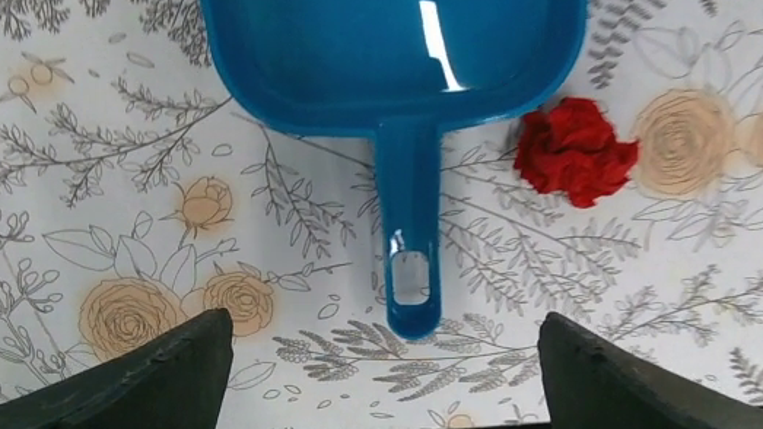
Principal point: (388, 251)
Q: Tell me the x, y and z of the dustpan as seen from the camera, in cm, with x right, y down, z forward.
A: 0.3, -7.6, 18.6
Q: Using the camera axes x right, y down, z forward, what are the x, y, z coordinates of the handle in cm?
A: 0.6, -3.3, 18.2
